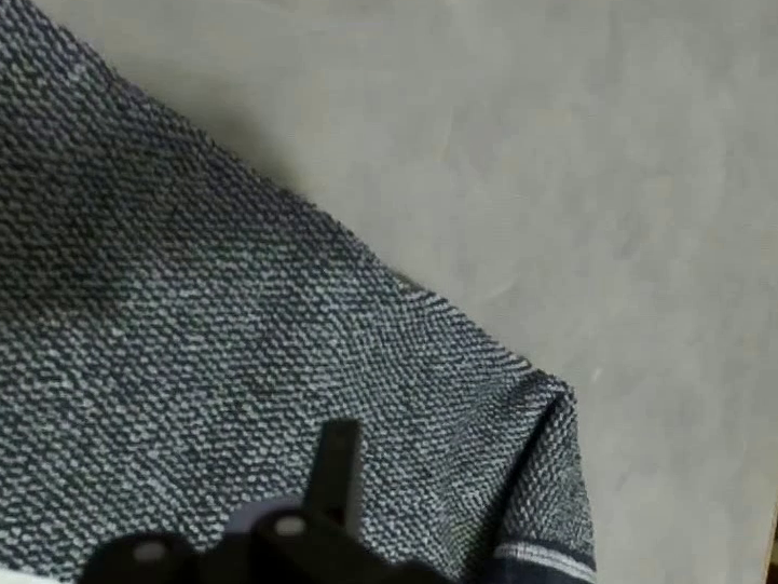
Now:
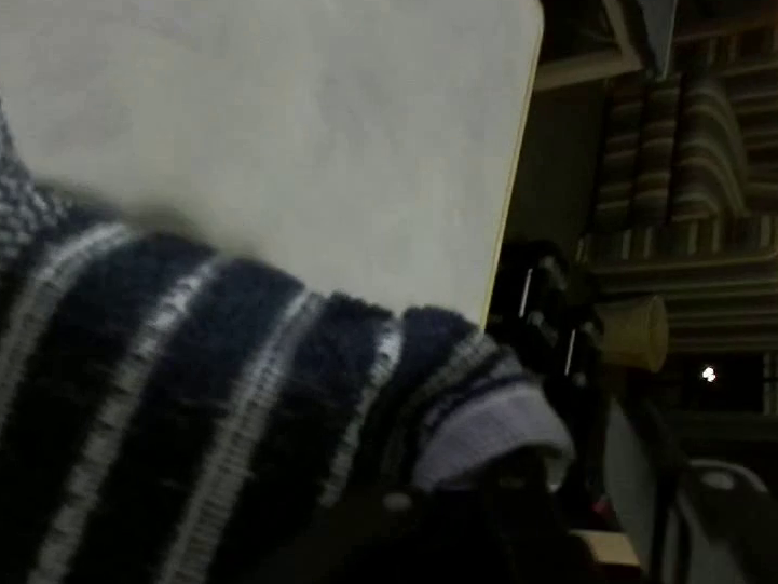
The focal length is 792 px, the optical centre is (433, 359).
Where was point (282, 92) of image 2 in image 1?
[709, 176]
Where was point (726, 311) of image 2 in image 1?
out of view
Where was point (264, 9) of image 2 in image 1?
[700, 132]
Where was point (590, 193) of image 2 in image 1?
out of view
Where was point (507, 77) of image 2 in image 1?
out of view
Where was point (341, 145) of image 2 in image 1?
[738, 191]
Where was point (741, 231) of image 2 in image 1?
out of view
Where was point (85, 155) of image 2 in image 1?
[639, 256]
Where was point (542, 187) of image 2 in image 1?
out of view
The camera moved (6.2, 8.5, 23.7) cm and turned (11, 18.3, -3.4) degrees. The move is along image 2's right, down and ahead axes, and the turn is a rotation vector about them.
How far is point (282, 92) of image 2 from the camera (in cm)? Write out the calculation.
In image 1: (709, 176)
Lens distortion: small
With the camera's turn undone = (709, 176) rotated by (-11, -18.3, 3.4) degrees = (447, 346)
Parallax in y = 346 - 92 = 254 px
Pixels from centre = 346 - 359 = -13 px
Depth = (focal length * move down - pixels from centre * move ahead) / parallax = (792 * 8.5 - (-13) * 23.7) / 254 = (6732 - (-308.1)) / 254 = 7040.1 / 254 = 27.7 cm
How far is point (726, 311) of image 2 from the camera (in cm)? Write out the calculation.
In image 1: out of view, so can't triangulate
Depth by eye ≈ 343.2 cm
